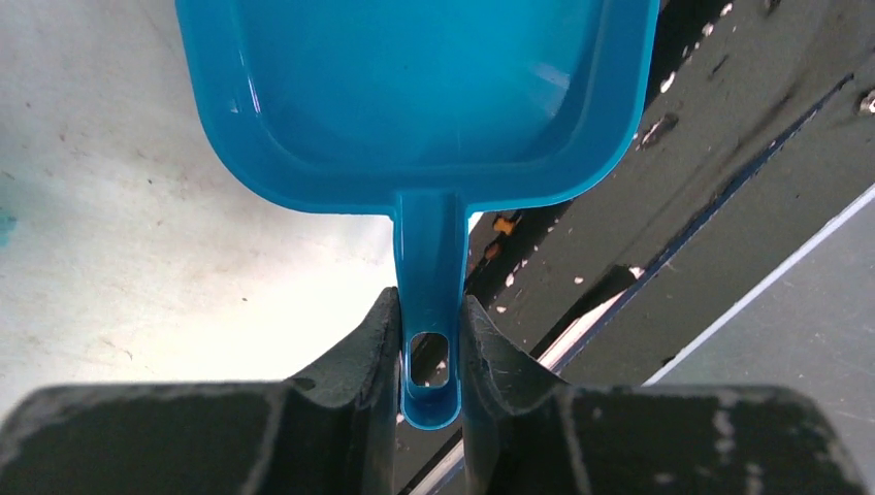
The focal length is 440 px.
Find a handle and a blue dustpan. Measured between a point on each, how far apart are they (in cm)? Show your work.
Handle: at (429, 216), depth ≈ 12.7 cm
Blue dustpan: at (423, 112), depth ≈ 13.5 cm
Gap across the image ≈ 3.2 cm
Depth gap = 13.5 − 12.7 = 0.8 cm
Distance = √(gap across the image² + depth gap²) = √(3.2² + 0.8²) = 3.3 cm
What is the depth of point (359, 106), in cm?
13.2
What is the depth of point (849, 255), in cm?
22.0
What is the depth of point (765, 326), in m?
0.244
